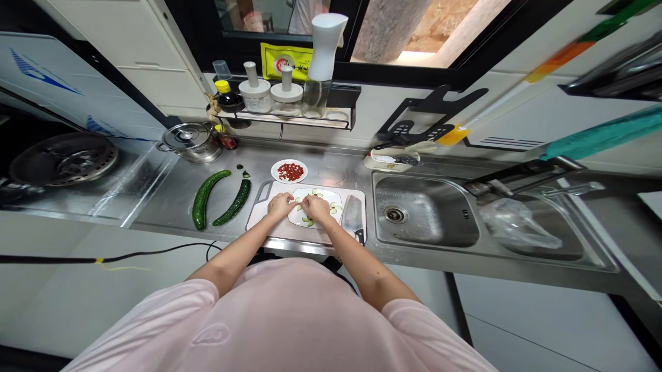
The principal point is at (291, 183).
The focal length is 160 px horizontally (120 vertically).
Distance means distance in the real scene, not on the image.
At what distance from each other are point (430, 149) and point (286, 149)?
1.725 feet

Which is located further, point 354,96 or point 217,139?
point 217,139

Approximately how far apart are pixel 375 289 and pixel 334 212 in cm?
29.3

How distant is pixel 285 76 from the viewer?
34.7 cm

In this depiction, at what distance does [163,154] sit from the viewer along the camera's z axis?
2.372 ft

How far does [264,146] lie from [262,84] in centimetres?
36.5

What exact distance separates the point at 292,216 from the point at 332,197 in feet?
0.552

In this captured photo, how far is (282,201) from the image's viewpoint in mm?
513

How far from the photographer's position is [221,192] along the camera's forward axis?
62.3 cm

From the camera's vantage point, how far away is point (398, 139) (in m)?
0.518

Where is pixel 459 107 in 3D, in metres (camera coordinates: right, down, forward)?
(0.457, -0.273, 0.446)

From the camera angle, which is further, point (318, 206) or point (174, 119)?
point (174, 119)

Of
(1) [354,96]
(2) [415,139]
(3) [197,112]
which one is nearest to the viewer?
(1) [354,96]

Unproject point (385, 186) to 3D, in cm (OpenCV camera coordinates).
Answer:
(47.0, 2.3, 81.3)

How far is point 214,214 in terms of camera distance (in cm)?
57.8

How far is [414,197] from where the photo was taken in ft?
2.708

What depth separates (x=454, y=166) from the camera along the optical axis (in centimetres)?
76.6

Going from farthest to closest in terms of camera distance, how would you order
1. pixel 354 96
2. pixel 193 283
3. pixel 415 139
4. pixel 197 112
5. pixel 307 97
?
pixel 197 112 → pixel 415 139 → pixel 354 96 → pixel 307 97 → pixel 193 283

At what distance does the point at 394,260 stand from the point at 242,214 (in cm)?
53.0

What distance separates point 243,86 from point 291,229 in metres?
0.547

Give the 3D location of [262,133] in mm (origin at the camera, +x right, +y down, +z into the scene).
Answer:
(-118, -270, 680)

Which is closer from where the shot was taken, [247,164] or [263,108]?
[263,108]

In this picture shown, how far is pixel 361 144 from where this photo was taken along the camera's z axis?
2.201 ft
